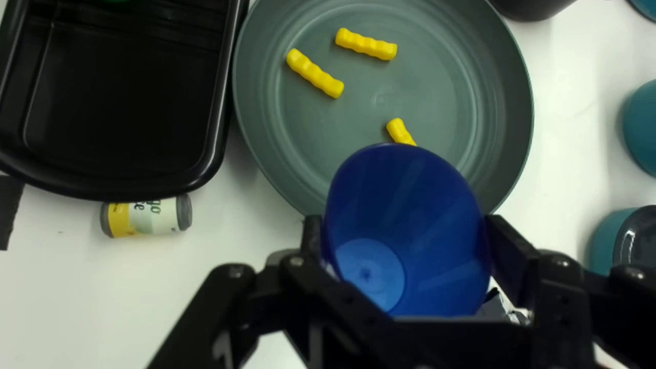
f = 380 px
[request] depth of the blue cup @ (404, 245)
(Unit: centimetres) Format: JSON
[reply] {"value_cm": 19.6}
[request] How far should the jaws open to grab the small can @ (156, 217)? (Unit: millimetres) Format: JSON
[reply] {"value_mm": 22}
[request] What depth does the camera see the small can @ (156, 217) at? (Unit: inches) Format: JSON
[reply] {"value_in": 9.9}
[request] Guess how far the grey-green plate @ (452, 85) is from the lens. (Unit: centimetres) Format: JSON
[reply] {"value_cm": 34.4}
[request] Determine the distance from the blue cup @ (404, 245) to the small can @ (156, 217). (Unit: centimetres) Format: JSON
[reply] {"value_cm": 16.5}
